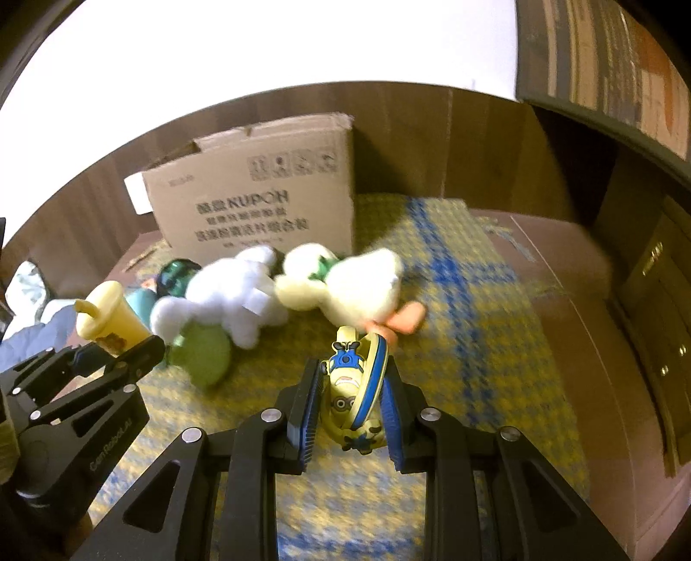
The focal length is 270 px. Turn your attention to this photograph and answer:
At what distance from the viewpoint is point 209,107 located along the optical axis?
11.56 inches

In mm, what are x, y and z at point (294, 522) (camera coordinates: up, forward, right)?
(-149, 125, -36)

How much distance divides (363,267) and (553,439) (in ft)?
0.697

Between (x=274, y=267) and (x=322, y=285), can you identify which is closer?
(x=322, y=285)

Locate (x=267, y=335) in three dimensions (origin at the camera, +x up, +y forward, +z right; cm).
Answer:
(-3.6, 23.8, -7.5)

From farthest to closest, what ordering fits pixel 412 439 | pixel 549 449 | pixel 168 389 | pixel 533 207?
pixel 533 207 > pixel 168 389 > pixel 549 449 > pixel 412 439

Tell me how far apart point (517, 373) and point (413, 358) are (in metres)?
0.095

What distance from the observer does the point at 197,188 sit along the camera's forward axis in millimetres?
227

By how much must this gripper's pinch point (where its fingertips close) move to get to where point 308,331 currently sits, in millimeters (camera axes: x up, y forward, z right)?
(5, 110, -38)

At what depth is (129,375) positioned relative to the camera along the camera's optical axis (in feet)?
0.334

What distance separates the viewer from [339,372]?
10.7cm

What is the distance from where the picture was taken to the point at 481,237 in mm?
336

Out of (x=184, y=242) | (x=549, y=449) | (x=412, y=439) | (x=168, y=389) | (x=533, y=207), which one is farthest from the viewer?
(x=533, y=207)

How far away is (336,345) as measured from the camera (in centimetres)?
11.4

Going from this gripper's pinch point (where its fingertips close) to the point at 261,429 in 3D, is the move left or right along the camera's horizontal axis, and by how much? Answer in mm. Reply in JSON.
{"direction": "left", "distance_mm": 26}

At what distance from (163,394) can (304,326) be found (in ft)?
0.507

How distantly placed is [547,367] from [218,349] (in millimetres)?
291

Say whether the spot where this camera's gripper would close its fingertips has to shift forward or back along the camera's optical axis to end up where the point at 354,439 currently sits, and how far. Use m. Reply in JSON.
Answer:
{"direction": "back", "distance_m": 0.038}

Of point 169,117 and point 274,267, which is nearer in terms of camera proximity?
point 274,267

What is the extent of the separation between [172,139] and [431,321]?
0.486 meters

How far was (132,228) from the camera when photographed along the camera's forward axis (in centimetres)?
44.1

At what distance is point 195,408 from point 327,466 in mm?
122

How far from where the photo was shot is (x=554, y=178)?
34.9cm

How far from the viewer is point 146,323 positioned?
0.186 metres

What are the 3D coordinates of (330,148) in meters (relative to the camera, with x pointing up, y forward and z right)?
(0.132, 0.212, -0.017)

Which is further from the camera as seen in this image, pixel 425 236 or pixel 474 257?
pixel 425 236

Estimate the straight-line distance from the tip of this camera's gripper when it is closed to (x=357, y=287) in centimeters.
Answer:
8.0
